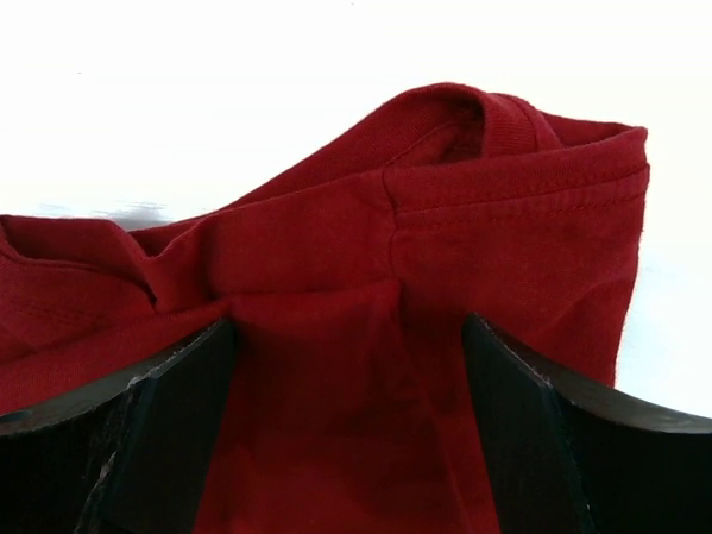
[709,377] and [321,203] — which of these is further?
[709,377]

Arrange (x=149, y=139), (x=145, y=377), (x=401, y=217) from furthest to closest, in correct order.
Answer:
(x=149, y=139) > (x=401, y=217) > (x=145, y=377)

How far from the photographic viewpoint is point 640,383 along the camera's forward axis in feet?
0.541

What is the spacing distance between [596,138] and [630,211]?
0.025 m

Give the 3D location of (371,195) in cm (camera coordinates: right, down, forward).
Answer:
(0.5, -2.1, 13.9)

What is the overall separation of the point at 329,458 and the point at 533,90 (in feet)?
0.449

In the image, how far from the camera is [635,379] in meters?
0.165

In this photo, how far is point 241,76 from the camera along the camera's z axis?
156 millimetres

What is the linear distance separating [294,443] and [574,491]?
100 mm

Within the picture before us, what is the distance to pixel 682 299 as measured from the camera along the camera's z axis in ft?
0.525

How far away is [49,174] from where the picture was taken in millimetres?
164

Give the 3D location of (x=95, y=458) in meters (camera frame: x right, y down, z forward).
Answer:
(-0.041, 0.030, 0.073)

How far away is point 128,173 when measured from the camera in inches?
6.39

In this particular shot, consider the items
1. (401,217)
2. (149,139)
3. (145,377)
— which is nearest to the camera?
(145,377)

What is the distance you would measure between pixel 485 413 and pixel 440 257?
0.148 feet

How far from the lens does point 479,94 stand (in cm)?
13.2

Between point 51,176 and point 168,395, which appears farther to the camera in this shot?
point 51,176

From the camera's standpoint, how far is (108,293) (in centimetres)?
14.3

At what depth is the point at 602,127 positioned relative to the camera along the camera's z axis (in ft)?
0.464

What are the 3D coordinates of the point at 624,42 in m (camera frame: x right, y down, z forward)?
(0.087, -0.073, 0.149)

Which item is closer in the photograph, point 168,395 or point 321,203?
point 168,395

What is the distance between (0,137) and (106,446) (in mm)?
140

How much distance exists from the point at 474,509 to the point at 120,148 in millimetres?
168
